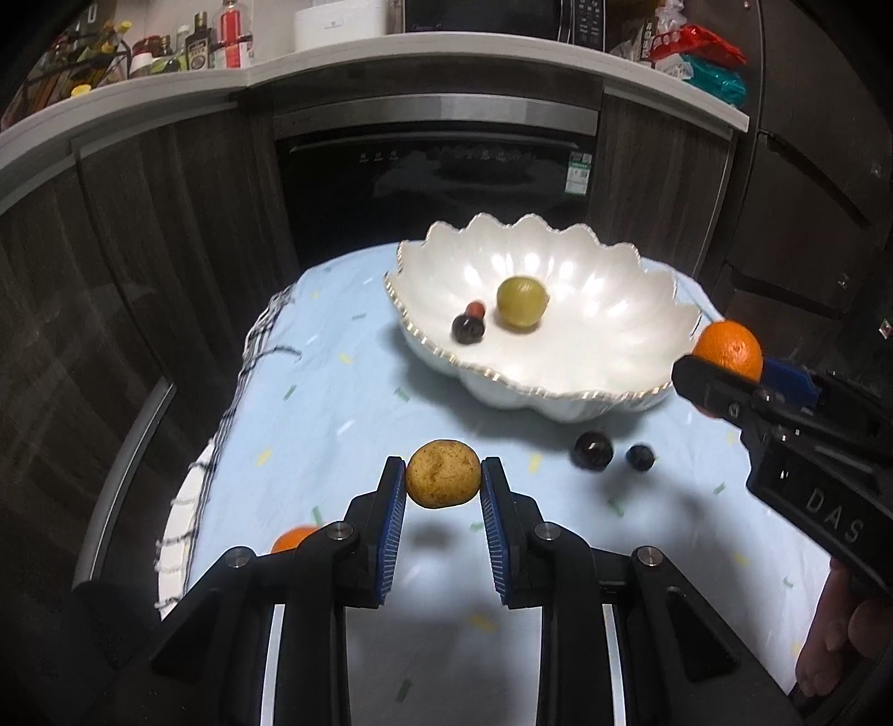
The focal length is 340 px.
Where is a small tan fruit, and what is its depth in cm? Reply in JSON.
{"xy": [445, 469], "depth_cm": 10.4}
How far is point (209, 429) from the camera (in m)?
0.443
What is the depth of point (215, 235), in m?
0.418
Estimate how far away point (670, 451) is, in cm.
21.8
